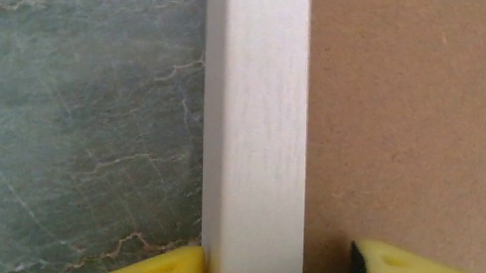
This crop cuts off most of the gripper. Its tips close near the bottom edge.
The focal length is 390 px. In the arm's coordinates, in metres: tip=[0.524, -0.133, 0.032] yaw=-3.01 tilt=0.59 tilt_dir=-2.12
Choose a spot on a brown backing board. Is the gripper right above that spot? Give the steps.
Brown backing board: pixel (455, 95)
Going straight down, the gripper lands at: (282, 261)
Offset right in the image ≈ 0.058 m
Offset up in the image ≈ 0.040 m
Image right, in the arm's axes = (cos(yaw), sin(yaw)) = (cos(-3.01), sin(-3.01)) = (-0.991, -0.131)
Image up, in the arm's axes = (-sin(yaw), cos(yaw)) = (0.131, -0.991)
Move = offset right × image right + offset up × image up = 0.058 × (-0.991, -0.131) + 0.040 × (0.131, -0.991) = (-0.052, -0.047) m
Target = tip + move = (0.524, -0.133) + (-0.052, -0.047) = (0.472, -0.180) m
Distance to move = √((-0.052)² + (-0.047)²) = 0.070 m
Lined up (within 0.02 m)? 0.070 ≥ 0.02, so no
